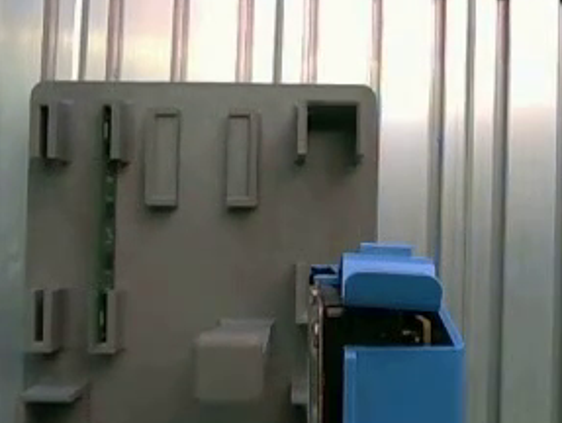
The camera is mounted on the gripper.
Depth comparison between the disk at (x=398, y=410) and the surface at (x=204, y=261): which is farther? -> the surface at (x=204, y=261)
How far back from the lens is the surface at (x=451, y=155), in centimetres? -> approximately 47.0 centimetres
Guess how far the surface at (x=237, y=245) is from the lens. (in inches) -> approximately 18.1 inches
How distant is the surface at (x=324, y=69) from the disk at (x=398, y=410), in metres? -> approximately 0.376 metres
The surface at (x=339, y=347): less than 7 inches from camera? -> yep
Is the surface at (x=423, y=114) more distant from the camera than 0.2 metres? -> yep
